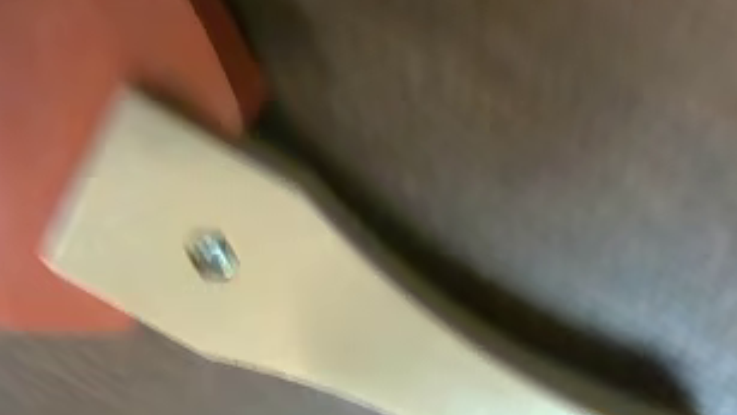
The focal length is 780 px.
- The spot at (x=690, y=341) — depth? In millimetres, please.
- around 142 millimetres
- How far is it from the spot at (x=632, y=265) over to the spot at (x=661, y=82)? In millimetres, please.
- around 32 millimetres
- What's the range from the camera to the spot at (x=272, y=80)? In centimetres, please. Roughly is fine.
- around 13 centimetres
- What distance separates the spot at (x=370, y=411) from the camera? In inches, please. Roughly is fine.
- around 6 inches
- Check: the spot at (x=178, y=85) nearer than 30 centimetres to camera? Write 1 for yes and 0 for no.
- 1
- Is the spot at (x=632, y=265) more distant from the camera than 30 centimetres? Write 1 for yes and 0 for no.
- 0
